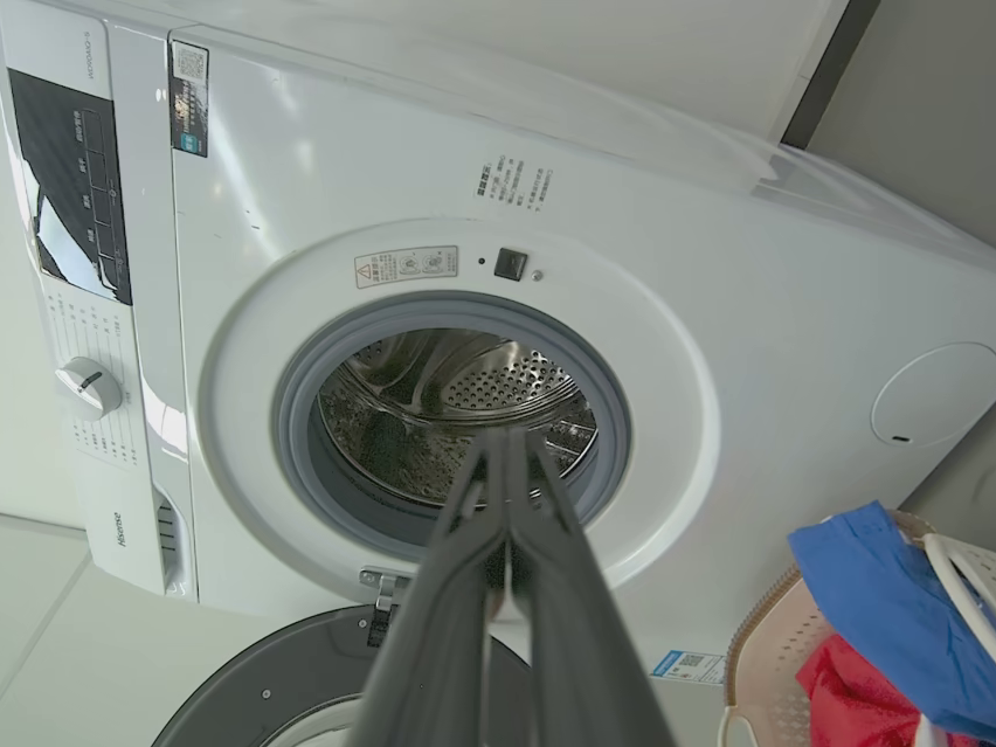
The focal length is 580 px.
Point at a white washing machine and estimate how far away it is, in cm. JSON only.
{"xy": [392, 243], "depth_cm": 43.3}
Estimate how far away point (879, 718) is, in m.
0.462
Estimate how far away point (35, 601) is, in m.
1.327
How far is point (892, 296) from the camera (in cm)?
43.9
